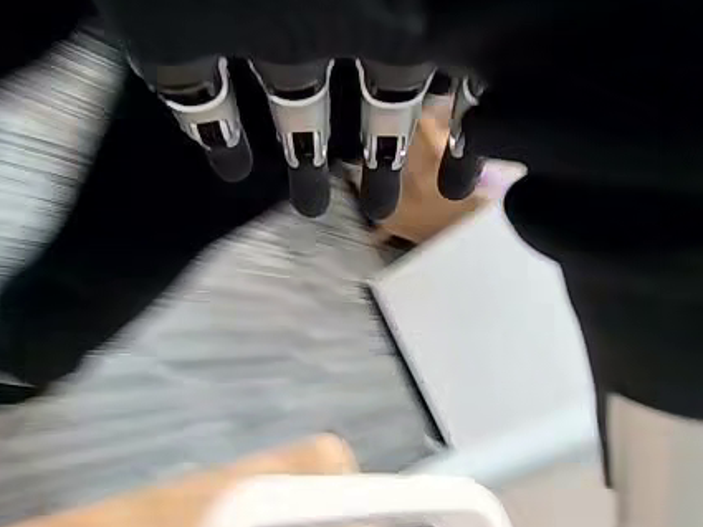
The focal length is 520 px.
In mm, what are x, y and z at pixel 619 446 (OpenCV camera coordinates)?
(39, 27, 75)

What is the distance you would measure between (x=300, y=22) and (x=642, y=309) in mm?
57

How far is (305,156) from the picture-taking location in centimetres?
17.3

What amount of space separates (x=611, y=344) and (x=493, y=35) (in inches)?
1.65

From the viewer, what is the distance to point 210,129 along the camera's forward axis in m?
0.15

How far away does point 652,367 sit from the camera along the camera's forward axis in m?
0.07

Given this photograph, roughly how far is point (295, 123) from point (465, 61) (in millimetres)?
100

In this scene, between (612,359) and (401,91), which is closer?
(612,359)

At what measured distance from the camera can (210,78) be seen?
0.12 metres

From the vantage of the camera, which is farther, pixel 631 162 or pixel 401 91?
pixel 401 91

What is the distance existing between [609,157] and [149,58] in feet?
0.22

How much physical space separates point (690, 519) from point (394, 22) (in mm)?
75

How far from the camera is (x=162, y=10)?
0.237 feet

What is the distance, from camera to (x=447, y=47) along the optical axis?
0.06 meters

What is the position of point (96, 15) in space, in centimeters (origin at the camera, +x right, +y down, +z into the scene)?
(-12.6, -12.3, 26.2)

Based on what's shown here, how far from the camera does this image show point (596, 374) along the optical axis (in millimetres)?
75

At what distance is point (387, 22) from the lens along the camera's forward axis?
65 millimetres

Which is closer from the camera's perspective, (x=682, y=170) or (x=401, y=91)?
(x=682, y=170)

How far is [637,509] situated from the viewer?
2.89 inches

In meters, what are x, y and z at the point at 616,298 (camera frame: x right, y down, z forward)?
(0.033, 0.004, 0.065)

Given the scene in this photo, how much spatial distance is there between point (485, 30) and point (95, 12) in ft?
0.86
